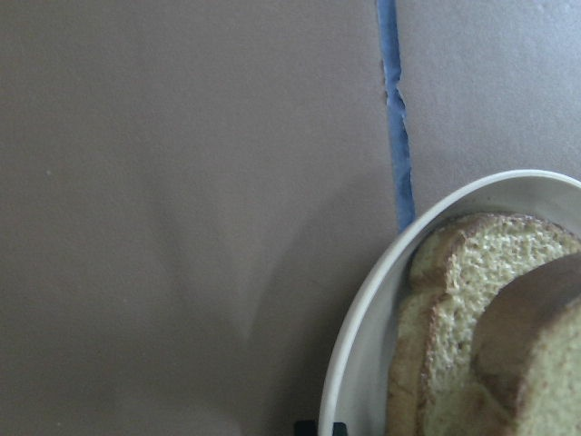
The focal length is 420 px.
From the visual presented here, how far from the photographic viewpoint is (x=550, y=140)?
21.6cm

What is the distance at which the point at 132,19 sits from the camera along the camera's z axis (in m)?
0.14

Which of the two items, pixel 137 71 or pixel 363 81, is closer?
pixel 137 71

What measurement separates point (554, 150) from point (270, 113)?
0.15 metres

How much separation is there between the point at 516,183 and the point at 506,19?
0.09 m

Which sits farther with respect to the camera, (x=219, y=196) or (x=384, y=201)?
(x=384, y=201)

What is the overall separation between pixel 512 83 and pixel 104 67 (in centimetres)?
18.2

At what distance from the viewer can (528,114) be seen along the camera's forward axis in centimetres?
20.9

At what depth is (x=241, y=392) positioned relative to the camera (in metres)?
0.15

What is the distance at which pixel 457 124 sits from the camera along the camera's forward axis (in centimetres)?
19.2

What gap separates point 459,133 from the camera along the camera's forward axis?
19.2 centimetres

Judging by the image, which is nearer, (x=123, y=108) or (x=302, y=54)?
(x=123, y=108)

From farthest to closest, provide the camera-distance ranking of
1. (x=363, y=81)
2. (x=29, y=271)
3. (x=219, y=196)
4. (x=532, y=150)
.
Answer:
(x=532, y=150) > (x=363, y=81) > (x=219, y=196) > (x=29, y=271)

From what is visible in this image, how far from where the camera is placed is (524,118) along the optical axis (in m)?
0.21

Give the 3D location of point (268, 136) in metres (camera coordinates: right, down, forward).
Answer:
(-0.008, -0.031, 0.157)

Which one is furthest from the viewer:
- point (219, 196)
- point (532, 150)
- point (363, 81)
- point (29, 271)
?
point (532, 150)

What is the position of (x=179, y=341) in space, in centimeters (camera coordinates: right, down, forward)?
(-3.8, 4.2, 14.5)

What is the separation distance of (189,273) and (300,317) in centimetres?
4.6

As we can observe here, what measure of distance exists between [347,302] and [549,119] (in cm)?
14.6

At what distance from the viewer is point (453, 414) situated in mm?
151

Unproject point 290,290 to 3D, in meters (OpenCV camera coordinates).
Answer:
(0.000, 0.027, 0.161)

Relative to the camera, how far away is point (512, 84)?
205mm

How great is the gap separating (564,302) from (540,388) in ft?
0.08
